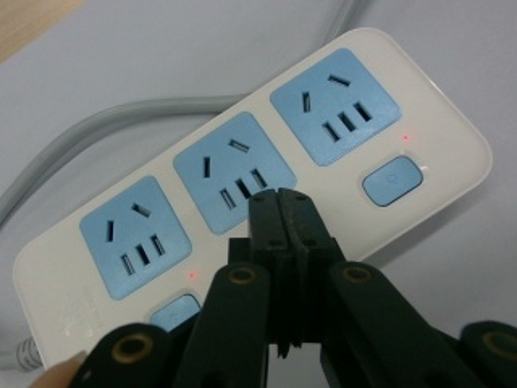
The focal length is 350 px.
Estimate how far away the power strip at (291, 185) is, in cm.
12.1
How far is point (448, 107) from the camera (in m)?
0.116
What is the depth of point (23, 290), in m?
0.129
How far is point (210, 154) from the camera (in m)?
0.127
